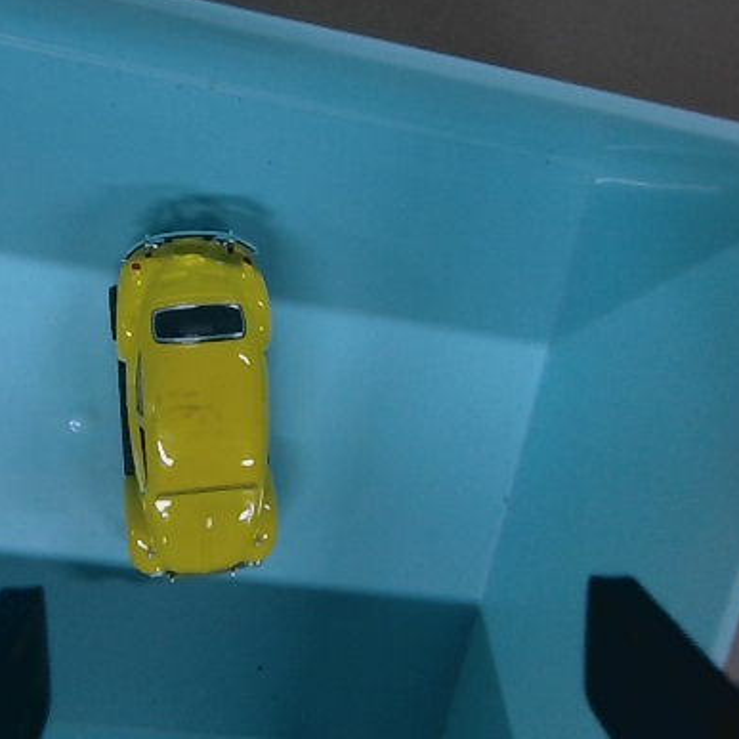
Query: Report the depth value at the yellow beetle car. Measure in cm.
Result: approx. 24.6 centimeters
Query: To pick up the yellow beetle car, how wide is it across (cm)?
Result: approx. 4.3 centimeters
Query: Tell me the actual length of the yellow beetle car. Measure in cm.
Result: approx. 10.2 centimeters
